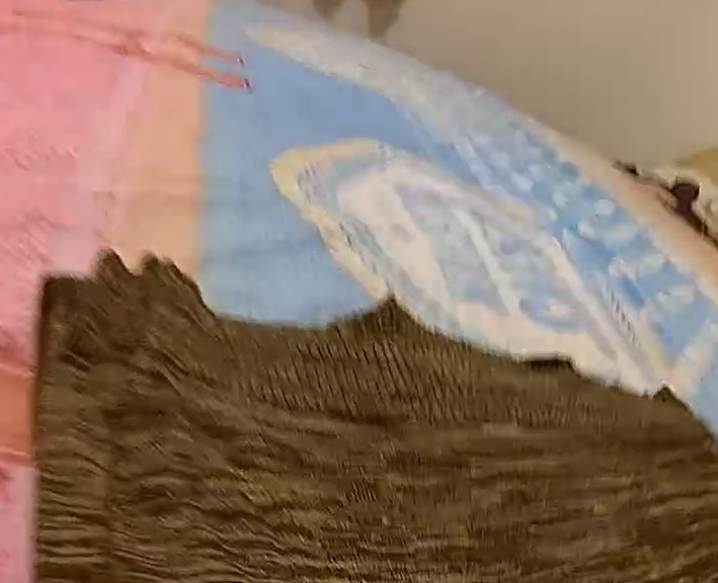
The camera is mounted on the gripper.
Out of the surface at (x=20, y=572) and the surface at (x=531, y=389), closest to the camera is the surface at (x=20, y=572).
From the surface at (x=553, y=260) to the surface at (x=617, y=540) it is 33.3 cm.
The camera sees the surface at (x=660, y=167) at a depth of 146.2 cm.
From the camera's viewpoint, the closer of the surface at (x=553, y=260) and the surface at (x=617, y=540) is the surface at (x=617, y=540).
From the viewpoint of this photo, the surface at (x=526, y=156) is 89.8 cm away.
From the lens, the surface at (x=470, y=498) is about 21.2 cm away.
